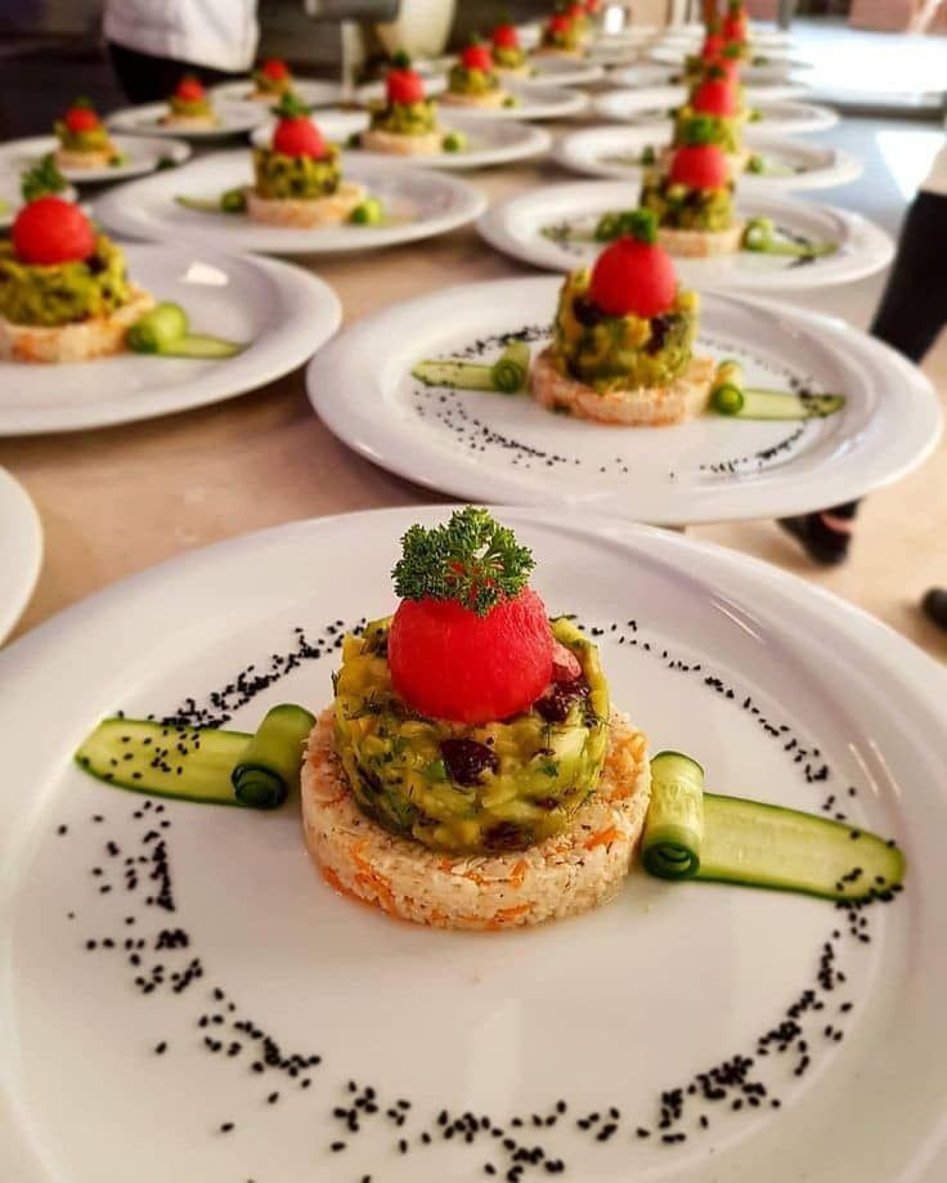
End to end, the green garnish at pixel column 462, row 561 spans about 36 millimeters.
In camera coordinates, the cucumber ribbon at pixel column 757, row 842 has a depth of 454 millimeters.
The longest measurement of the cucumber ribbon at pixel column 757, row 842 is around 73 millimeters.
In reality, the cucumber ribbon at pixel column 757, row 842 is 23 millimeters wide.
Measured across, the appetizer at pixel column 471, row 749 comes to 92 millimeters.
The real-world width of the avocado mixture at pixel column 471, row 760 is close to 68 millimeters.
